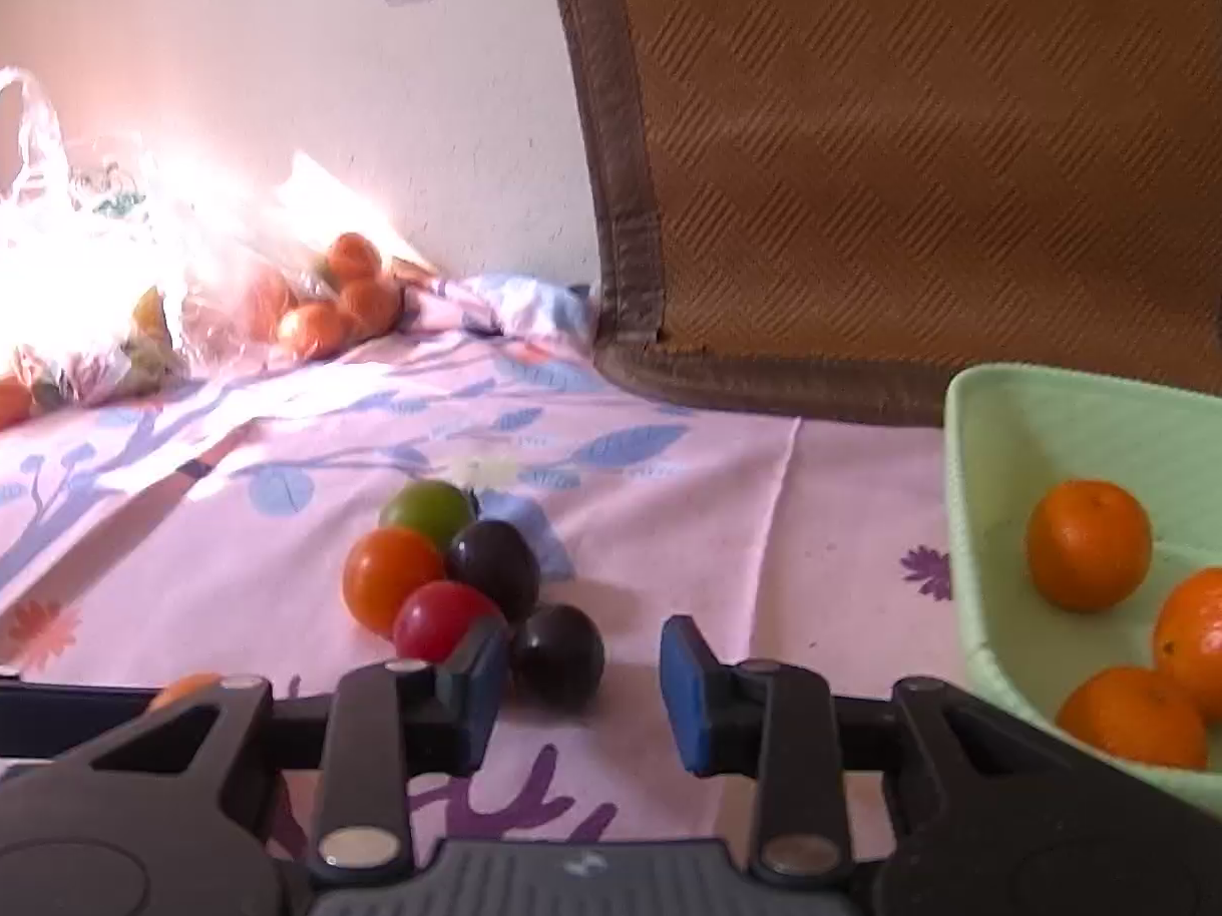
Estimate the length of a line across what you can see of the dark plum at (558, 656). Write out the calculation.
Physical size ≈ 2.6 cm
Endpoints: (548, 708), (569, 605)
Apparent size = √((569 - 548)² + (708 - 605)²) = 105 px
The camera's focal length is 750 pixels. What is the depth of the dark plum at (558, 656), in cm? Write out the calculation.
Distance from the camera = focal length · physical size / apparent size = 750 · 2.6 / 105 = 18.6 cm
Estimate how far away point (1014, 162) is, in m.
0.301
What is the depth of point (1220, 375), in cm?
28.2
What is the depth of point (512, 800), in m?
0.155
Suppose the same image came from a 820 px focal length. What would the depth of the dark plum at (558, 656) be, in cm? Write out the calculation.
Distance from the camera = focal length · physical size / apparent size = 820 · 2.6 / 105 = 20.3 cm
